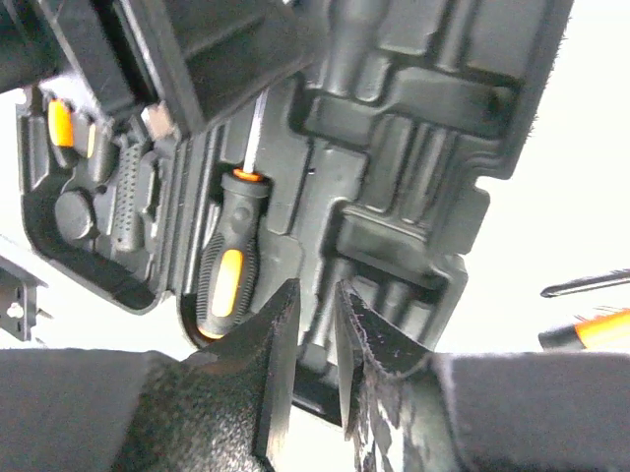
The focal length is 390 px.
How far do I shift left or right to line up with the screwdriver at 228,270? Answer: 46 millimeters to the left
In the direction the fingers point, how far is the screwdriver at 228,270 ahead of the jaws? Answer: 36 millimeters
